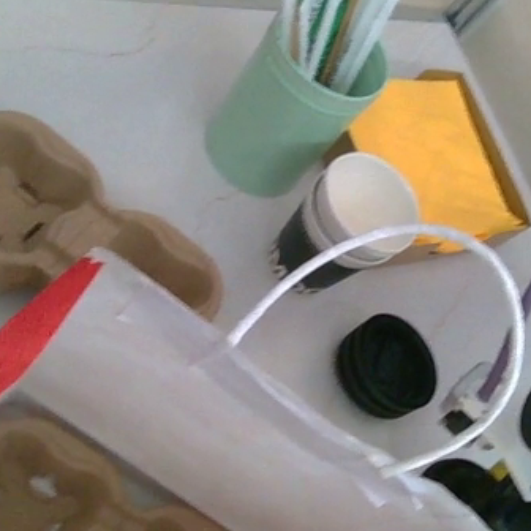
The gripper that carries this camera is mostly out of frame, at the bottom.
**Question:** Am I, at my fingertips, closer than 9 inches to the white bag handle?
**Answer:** no

